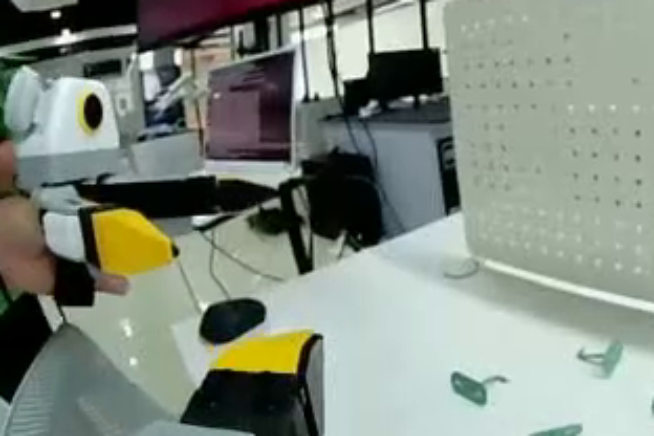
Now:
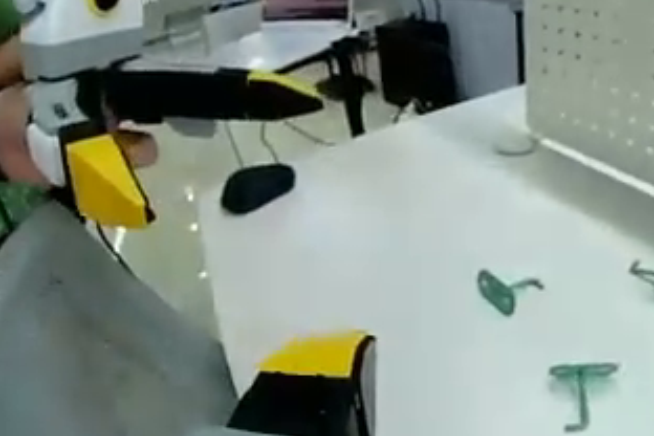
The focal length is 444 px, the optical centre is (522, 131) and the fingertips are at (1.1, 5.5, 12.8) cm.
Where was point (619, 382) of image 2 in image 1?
out of view
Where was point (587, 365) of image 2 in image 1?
[557, 430]
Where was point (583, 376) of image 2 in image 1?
out of view
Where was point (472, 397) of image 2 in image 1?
out of view
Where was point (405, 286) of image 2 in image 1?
[388, 392]
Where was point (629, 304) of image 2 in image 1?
[581, 383]
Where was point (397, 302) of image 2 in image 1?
[384, 406]
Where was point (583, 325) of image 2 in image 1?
[547, 404]
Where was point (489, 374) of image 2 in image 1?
out of view
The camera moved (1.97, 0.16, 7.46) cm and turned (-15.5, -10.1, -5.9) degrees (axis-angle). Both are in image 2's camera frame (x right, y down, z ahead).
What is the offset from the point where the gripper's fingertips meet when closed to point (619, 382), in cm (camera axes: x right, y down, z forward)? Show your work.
In image 1: out of view, so can't triangulate
Depth ≈ 24.9 cm
Right of the camera ≈ 6.3 cm
Down from the camera ≈ 16.3 cm
Offset = (right, down, depth) - fingertips = (6.3, 16.3, 24.9) - (1.1, 5.5, 12.8) = (5.2, 10.8, 12.1) cm
If I closed now, would that point be between the fingertips? no
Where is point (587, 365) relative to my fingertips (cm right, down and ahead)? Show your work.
In image 1: (557, 430)
Lens distortion: too large to triangulate
Depth ≈ 24.7 cm
Right of the camera ≈ 4.0 cm
Down from the camera ≈ 14.6 cm
Offset = (right, down, depth) - fingertips = (4.0, 14.6, 24.7) - (1.1, 5.5, 12.8) = (2.9, 9.1, 11.9) cm
If I closed now, would that point be between the fingertips? no
